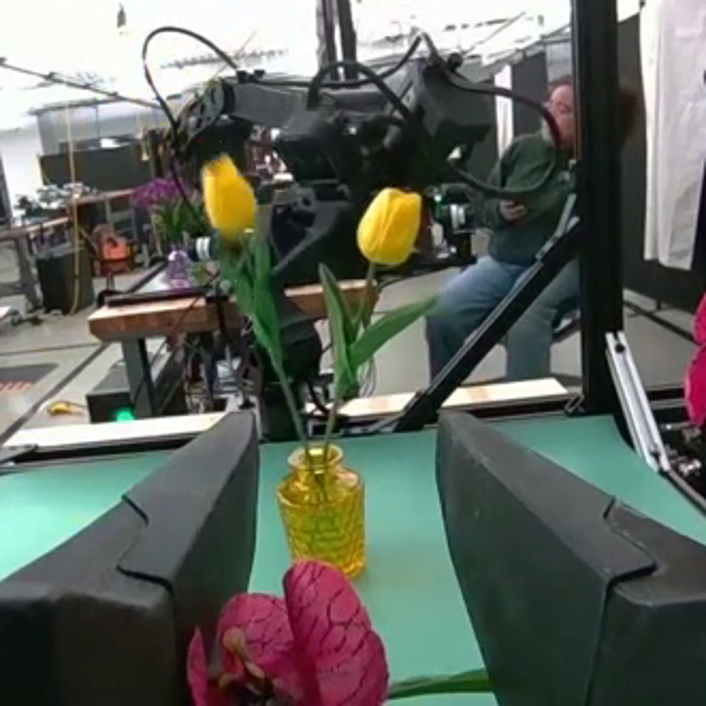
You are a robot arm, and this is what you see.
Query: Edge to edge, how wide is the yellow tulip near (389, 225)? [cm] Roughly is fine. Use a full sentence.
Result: To grasp the yellow tulip near (389, 225), the gripper must open about 4cm.
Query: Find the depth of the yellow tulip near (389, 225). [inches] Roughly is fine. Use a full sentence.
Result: Measured from the camera, the yellow tulip near (389, 225) is 18in away.
